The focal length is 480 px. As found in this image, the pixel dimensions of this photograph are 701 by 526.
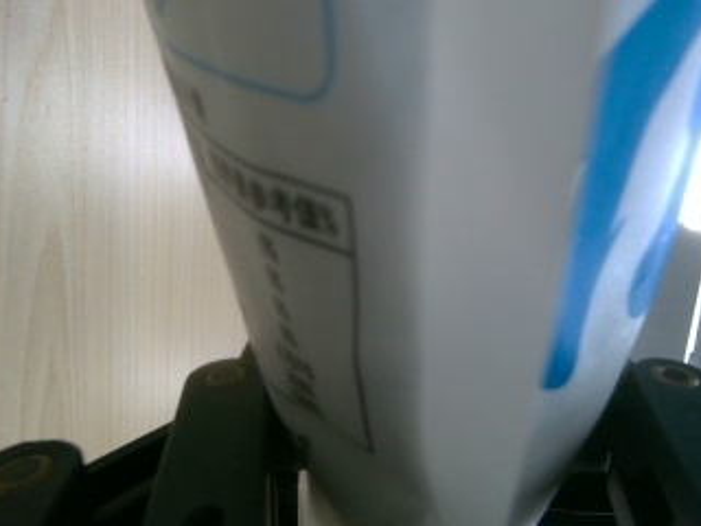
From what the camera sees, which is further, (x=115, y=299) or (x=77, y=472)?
(x=115, y=299)

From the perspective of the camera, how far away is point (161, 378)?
0.924 ft

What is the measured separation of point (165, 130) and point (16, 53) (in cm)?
10.5

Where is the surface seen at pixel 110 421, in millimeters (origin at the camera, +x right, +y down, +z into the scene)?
(-114, 76, 232)

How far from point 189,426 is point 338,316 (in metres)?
0.029

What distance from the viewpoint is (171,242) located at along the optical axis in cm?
28.3

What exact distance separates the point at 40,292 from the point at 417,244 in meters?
0.181

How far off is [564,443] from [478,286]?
1.27 inches

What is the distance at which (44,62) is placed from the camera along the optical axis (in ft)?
0.569

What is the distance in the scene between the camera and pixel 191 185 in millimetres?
305

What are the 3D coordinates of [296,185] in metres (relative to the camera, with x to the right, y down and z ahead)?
(-0.005, -0.007, 0.046)

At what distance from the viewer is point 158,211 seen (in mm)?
265

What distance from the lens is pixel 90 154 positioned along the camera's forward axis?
0.202 m

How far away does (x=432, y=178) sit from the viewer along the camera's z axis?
1.65 inches

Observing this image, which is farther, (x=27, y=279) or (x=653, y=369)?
(x=27, y=279)

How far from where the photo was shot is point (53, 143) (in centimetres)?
18.1

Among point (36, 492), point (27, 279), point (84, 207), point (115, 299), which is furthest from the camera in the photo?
point (115, 299)

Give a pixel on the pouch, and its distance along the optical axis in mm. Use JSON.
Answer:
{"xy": [428, 220], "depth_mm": 44}
